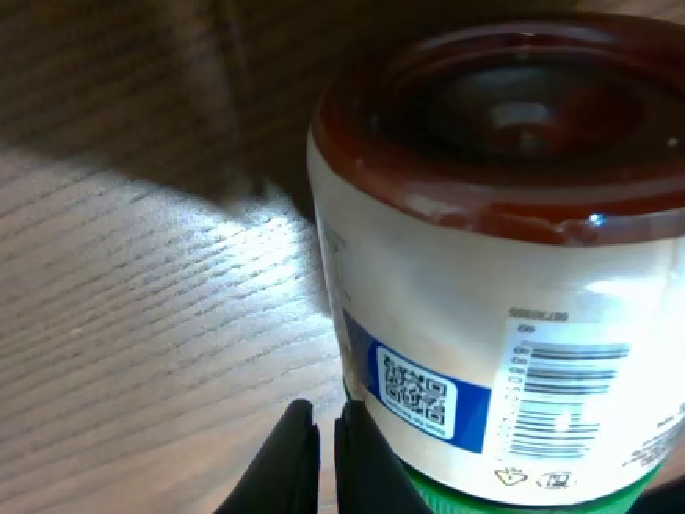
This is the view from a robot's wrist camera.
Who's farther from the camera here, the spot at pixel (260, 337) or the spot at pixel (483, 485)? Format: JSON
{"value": "spot at pixel (260, 337)"}
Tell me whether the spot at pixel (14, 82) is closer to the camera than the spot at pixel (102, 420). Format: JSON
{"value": true}
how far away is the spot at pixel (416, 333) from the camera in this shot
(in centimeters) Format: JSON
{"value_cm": 7}
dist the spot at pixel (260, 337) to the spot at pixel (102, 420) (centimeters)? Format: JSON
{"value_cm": 5}
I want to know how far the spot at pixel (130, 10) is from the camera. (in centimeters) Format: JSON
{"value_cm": 8}
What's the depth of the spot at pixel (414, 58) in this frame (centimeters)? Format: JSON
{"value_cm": 9}
